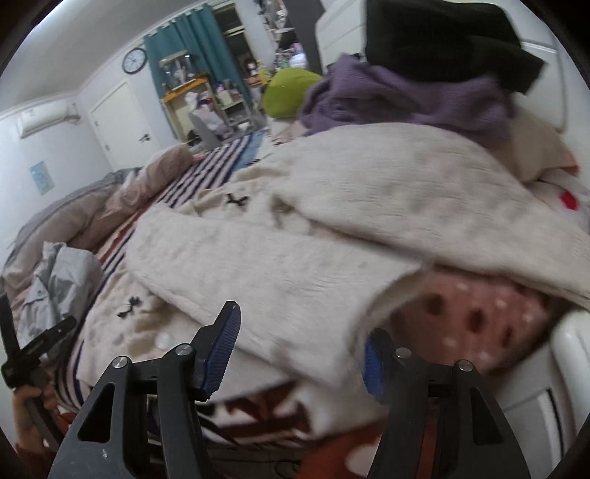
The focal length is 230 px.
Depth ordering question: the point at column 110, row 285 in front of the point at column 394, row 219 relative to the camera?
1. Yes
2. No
2.
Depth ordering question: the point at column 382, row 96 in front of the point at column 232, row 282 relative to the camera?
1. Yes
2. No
2.
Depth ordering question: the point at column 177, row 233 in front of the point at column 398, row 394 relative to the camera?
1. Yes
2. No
2.
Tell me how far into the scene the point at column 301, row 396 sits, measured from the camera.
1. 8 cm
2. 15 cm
2.
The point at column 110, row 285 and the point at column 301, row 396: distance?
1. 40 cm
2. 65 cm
1.
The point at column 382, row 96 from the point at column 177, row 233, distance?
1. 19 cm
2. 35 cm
2.
